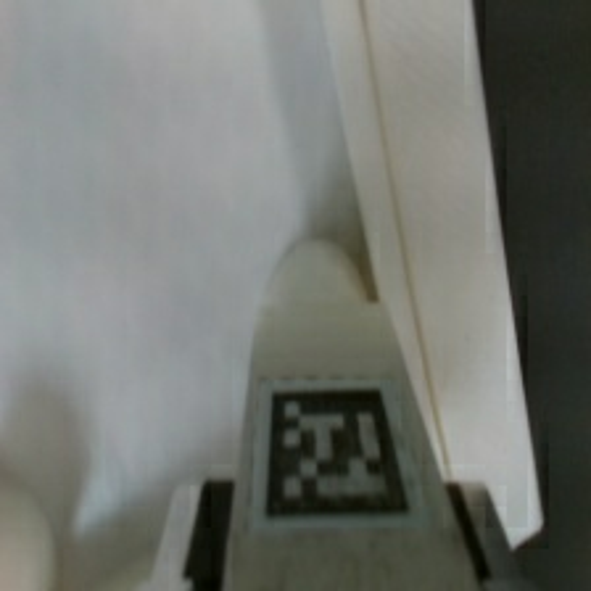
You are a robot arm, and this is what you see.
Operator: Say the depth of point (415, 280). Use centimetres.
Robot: Its depth is about 9.7 centimetres.
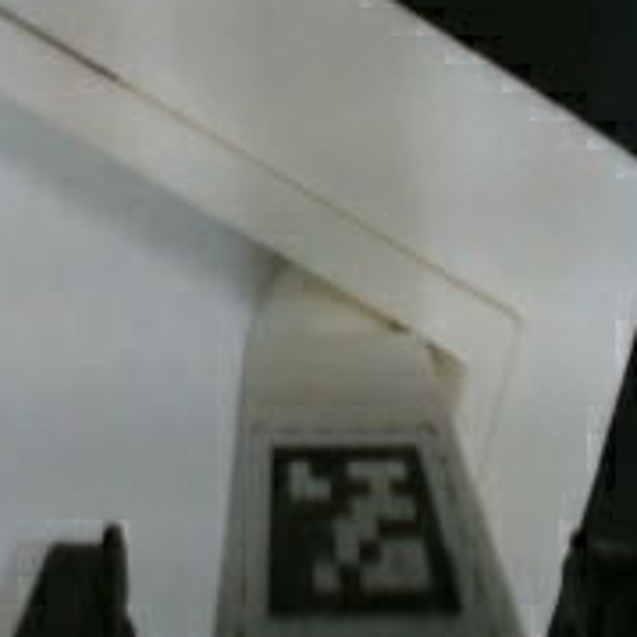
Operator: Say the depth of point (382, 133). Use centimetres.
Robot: Its depth is about 9.2 centimetres.
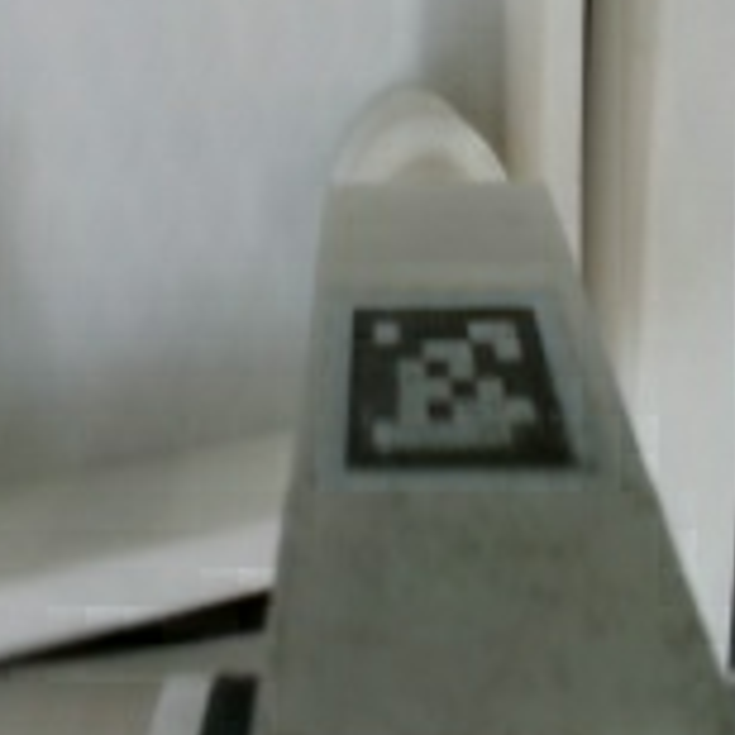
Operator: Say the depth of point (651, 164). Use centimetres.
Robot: Its depth is about 12.1 centimetres.
